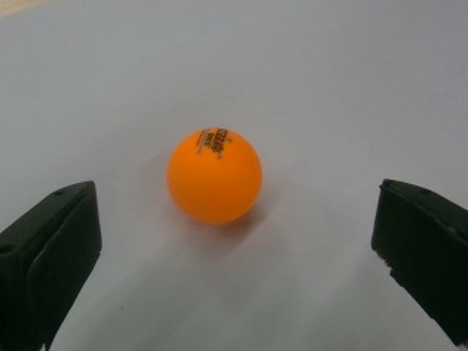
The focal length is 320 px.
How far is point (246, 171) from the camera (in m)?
0.120
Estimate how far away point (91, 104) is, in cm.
18.5
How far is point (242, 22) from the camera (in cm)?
23.7
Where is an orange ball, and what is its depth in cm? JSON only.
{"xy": [214, 173], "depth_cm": 11.7}
